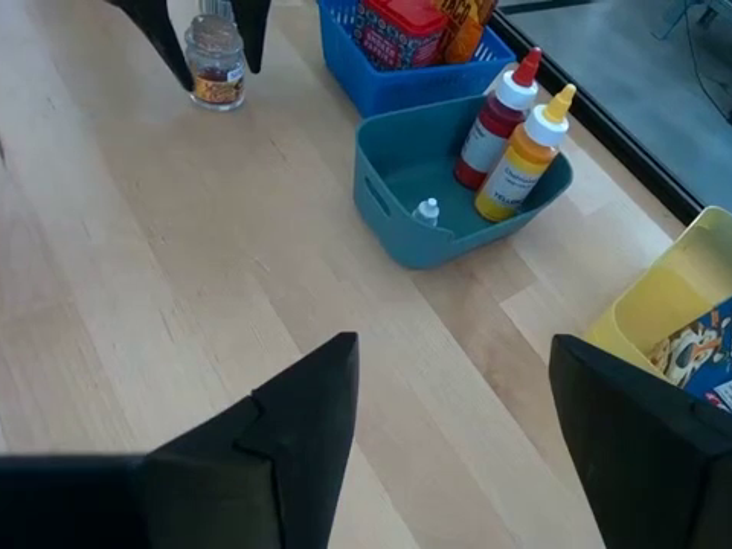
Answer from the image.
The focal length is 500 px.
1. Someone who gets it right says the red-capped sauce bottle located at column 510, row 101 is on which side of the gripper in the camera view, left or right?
Right
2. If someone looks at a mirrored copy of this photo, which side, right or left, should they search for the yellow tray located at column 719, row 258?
Left
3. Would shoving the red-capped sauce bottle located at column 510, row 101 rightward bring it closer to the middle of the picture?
No
